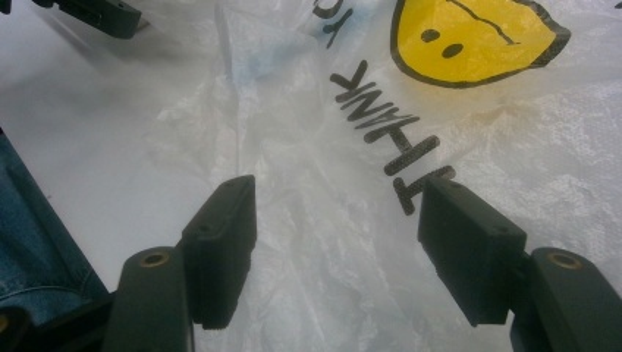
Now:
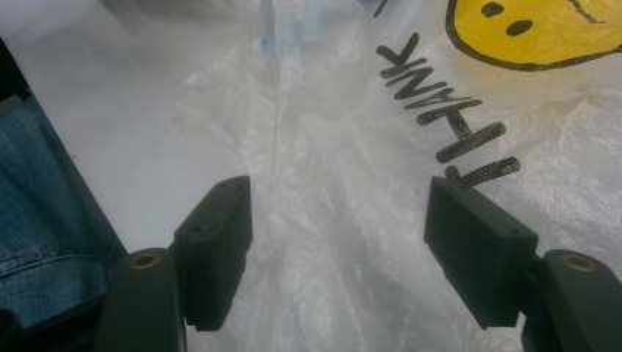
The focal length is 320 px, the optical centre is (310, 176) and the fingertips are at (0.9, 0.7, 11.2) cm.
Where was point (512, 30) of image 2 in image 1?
[447, 52]
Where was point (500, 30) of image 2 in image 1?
[437, 53]
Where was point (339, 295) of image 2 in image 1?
[303, 306]
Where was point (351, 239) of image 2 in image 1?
[312, 253]
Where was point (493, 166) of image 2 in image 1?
[432, 175]
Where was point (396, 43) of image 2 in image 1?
[347, 70]
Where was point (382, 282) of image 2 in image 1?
[340, 290]
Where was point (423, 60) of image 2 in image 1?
[373, 84]
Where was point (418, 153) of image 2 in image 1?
[368, 168]
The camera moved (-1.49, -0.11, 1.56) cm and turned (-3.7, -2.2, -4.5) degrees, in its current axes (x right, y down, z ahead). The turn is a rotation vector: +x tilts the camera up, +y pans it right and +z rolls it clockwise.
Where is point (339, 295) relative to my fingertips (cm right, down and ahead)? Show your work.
Match in image 1: (303, 306)
Lens distortion: small
Corrected for the turn = (303, 306) rotated by (3.7, 2.2, 4.5) degrees = (306, 282)
Parallax in x = 306 − 339 = -33 px
Pixels from centre = 306 − 310 = -4 px
Depth = (focal length × move right − pixels from centre × move ahead) / parallax = (320 × (-1.49) − (-4) × 1.56) / (-33) = (-476.8 − (-6.24)) / (-33) = -470.56 / (-33) = 14.3 cm
Right of the camera = (x − centre x) × depth / focal length = (339 − 310) × 14.3 / 320 = 1.3 cm
Down from the camera = (y − centre y) × depth / focal length = (295 − 176) × 14.3 / 320 = 5.3 cm
From the fingertips = (right, down, depth) − fingertips = (1.3, 5.3, 14.3) − (0.9, 0.7, 11.2) = (0.4, 4.6, 3.1) cm
Would closing now pinch that exact spot? no
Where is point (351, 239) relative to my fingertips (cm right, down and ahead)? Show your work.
Match in image 1: (312, 253)
Lens distortion: small
Corrected for the turn = (312, 253) rotated by (3.7, 2.2, 4.5) degrees = (319, 232)
Parallax in x = 319 − 351 = -32 px
Pixels from centre = 319 − 310 = 9 px
Depth = (focal length × move right − pixels from centre × move ahead) / parallax = (320 × (-1.49) − 9 × 1.56) / (-32) = (-476.8 − 14.04) / (-32) = -490.84 / (-32) = 15.3 cm
Right of the camera = (x − centre x) × depth / focal length = (351 − 310) × 15.3 / 320 = 2.0 cm
Down from the camera = (y − centre y) × depth / focal length = (239 − 176) × 15.3 / 320 = 3.0 cm
From the fingertips = (right, down, depth) − fingertips = (2.0, 3.0, 15.3) − (0.9, 0.7, 11.2) = (1.1, 2.3, 4.1) cm
Would closing now pinch that exact spot? no
